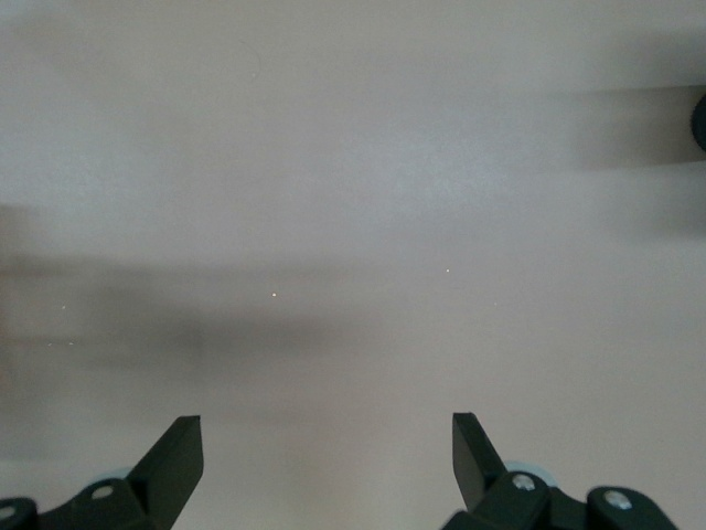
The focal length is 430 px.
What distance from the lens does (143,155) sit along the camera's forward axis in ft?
1.933

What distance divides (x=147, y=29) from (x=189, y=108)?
11.6 cm

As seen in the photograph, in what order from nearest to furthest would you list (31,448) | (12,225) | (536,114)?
(536,114), (12,225), (31,448)

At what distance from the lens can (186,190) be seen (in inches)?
23.38

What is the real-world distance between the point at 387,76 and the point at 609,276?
0.409 metres

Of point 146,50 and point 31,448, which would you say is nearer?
point 146,50

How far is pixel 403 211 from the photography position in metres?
0.587

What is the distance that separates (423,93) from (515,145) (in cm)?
14.2

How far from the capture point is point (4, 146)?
59.3 centimetres

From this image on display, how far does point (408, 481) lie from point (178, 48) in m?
0.697

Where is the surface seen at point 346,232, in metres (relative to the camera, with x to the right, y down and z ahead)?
(-0.012, -0.048, 0.594)

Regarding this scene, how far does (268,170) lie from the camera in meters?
0.587

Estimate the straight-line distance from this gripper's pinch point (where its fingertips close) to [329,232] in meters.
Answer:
0.445

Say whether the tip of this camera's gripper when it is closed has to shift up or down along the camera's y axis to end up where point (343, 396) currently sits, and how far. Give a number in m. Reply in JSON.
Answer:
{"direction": "down", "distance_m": 0.131}

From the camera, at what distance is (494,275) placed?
1.948ft

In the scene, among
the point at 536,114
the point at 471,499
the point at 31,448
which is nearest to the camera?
the point at 471,499

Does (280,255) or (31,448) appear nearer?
(280,255)

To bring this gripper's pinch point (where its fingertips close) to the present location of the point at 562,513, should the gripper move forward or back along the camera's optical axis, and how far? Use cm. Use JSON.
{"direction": "back", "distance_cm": 6.3}

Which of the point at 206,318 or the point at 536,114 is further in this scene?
the point at 206,318

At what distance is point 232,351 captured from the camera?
62.1cm

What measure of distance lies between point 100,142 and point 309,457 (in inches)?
21.34

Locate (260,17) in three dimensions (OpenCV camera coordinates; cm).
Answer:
(-12.6, -33.1, 56.1)

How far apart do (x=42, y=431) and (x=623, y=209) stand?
35.79 inches

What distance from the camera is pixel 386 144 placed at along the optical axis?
1.892ft

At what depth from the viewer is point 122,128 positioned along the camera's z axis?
58.5 centimetres

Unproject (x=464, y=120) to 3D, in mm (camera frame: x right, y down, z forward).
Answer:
(146, -195, 569)

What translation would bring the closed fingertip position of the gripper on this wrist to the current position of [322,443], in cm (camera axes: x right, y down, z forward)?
(-3.9, 20.3, 47.1)
